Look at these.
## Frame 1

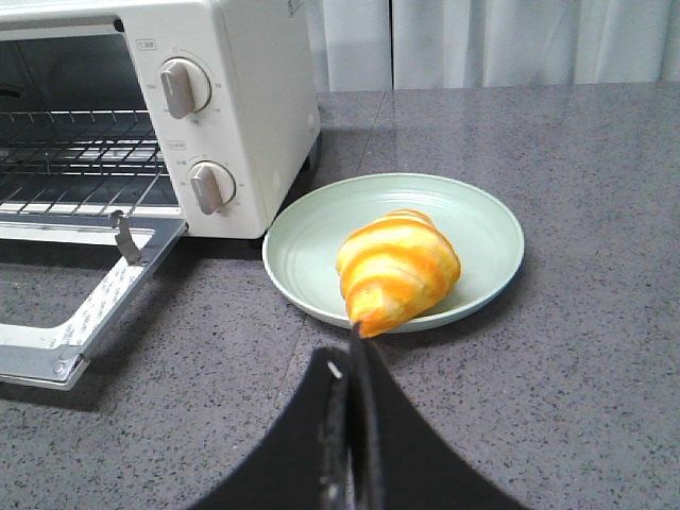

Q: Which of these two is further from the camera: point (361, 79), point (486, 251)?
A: point (361, 79)
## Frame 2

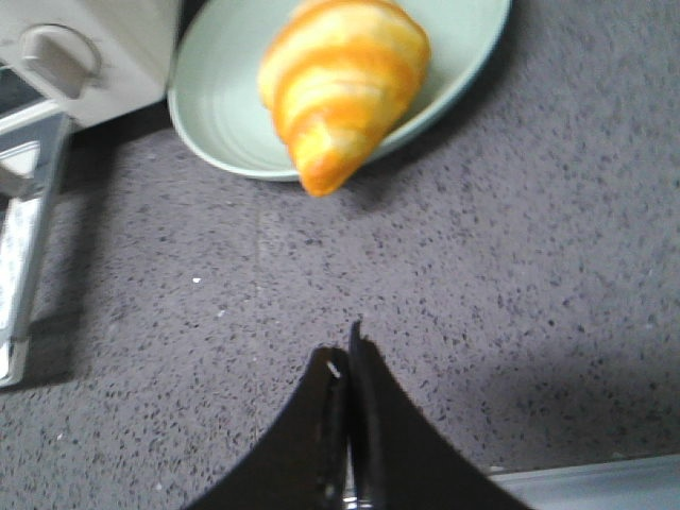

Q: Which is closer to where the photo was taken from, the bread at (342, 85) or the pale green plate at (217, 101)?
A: the bread
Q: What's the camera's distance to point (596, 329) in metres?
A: 0.192 metres
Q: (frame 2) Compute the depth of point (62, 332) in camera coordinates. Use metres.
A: 0.295 metres
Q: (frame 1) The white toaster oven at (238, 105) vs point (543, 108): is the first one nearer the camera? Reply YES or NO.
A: YES
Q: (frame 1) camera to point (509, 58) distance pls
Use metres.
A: 0.679 metres
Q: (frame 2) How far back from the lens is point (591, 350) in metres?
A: 0.189 metres
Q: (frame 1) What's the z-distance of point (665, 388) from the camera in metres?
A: 0.298 metres
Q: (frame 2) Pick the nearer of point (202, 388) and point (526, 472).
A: point (526, 472)
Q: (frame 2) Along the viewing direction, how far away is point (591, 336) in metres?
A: 0.191 metres
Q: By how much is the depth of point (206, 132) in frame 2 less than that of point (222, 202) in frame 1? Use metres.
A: 0.093 metres
